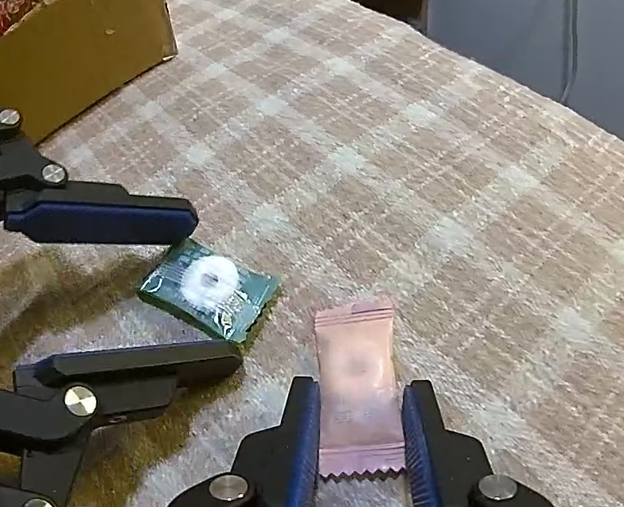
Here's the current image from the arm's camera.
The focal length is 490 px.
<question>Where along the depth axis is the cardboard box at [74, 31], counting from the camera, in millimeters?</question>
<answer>188mm</answer>
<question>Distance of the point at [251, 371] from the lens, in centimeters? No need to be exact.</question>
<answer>13cm</answer>
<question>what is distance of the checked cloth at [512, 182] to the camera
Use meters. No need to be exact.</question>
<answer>0.16m</answer>
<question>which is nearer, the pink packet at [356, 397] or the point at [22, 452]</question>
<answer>The point at [22, 452]</answer>
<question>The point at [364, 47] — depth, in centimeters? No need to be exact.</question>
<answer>22cm</answer>
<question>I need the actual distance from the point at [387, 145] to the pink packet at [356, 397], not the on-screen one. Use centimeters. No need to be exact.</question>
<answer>10cm</answer>
